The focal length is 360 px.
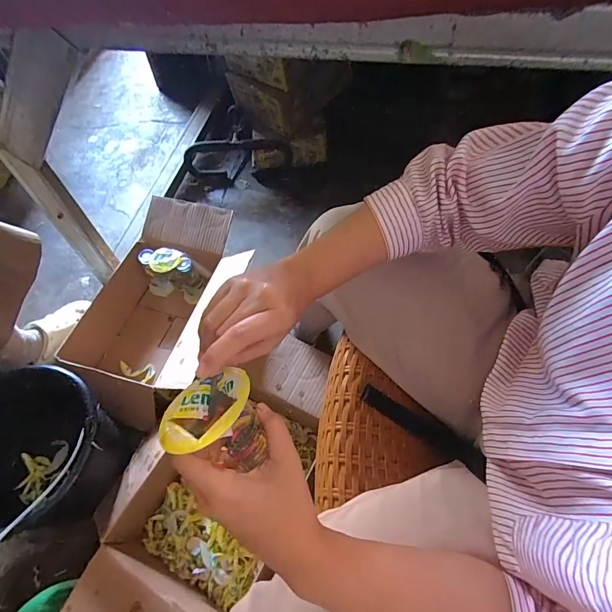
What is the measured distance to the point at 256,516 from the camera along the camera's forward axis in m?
0.243

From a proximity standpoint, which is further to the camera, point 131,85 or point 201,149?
point 131,85

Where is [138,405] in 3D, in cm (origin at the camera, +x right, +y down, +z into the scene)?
(-35.6, 21.2, 77.8)

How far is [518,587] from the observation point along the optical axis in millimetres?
274

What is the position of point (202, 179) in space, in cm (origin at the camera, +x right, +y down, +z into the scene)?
(-33.4, -41.1, 118.1)

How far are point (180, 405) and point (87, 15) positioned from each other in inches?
18.60

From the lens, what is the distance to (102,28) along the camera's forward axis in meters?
0.442

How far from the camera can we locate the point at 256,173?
3.771ft

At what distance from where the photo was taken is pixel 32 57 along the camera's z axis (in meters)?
0.504

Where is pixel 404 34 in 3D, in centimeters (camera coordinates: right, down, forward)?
(10.4, -28.8, 38.7)

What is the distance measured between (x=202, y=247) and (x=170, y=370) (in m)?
0.319

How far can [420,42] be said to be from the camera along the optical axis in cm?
39.6

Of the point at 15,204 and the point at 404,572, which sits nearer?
the point at 404,572

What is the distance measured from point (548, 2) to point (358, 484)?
0.535 m

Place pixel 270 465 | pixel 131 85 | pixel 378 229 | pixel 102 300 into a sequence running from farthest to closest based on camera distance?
pixel 131 85 > pixel 102 300 > pixel 378 229 > pixel 270 465

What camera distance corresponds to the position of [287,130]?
1.146 meters

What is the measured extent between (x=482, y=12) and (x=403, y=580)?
1.703ft

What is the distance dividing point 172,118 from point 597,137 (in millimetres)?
1462

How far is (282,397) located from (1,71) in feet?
2.180

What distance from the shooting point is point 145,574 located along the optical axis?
0.549 meters

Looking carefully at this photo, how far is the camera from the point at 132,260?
916 millimetres

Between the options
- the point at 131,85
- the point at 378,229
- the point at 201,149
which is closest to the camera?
the point at 378,229

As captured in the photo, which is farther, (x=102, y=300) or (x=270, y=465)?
(x=102, y=300)
